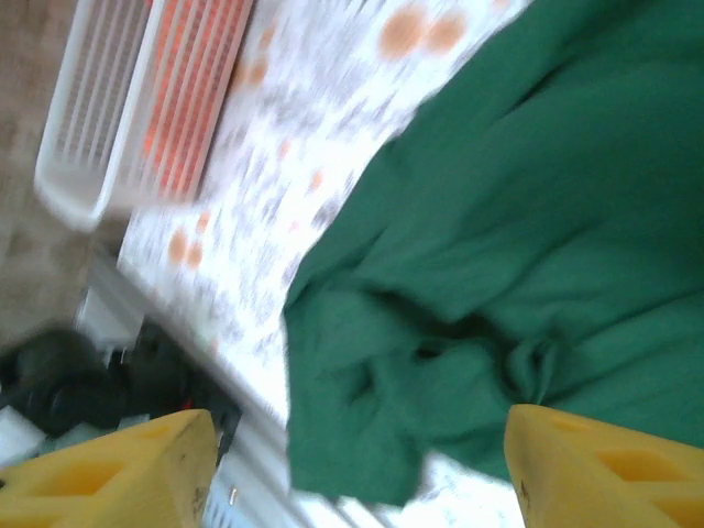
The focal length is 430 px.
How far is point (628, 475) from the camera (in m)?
0.072
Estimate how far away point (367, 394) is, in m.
0.290
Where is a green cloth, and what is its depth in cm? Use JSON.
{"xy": [509, 259], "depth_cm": 24.1}
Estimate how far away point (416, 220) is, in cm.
25.4
